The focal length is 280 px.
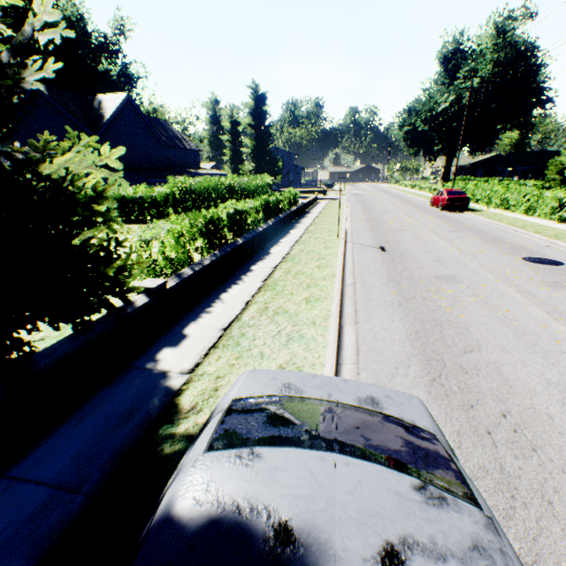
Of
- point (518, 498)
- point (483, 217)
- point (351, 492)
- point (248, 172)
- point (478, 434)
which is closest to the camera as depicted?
point (351, 492)

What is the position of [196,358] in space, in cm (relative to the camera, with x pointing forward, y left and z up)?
(464, 141, -124)

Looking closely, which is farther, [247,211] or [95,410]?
[247,211]

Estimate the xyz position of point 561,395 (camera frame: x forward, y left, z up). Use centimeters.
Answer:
(386, -379, -154)

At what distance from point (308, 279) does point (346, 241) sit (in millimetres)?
5768

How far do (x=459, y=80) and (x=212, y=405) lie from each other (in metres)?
55.1

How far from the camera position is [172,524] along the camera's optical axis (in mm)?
1045

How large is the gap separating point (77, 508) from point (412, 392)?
3.98m

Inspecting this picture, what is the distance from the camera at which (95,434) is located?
328 centimetres

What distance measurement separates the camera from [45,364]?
344 centimetres

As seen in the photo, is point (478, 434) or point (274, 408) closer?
point (274, 408)

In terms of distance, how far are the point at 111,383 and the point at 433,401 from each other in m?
4.52

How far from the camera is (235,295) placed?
7.07 m

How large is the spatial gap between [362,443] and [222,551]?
848 mm

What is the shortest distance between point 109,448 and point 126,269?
2.70 m

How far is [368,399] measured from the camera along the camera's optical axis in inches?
88.4

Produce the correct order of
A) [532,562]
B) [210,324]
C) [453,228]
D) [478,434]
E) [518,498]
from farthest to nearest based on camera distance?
[453,228]
[210,324]
[478,434]
[518,498]
[532,562]

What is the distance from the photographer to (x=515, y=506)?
8.53ft

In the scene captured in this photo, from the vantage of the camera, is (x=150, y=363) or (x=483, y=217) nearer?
(x=150, y=363)

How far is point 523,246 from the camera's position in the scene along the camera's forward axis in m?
11.8

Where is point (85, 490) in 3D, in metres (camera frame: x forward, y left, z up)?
(2.70, 1.88, -1.98)

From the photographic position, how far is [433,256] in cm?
1044

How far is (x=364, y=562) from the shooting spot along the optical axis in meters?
0.94
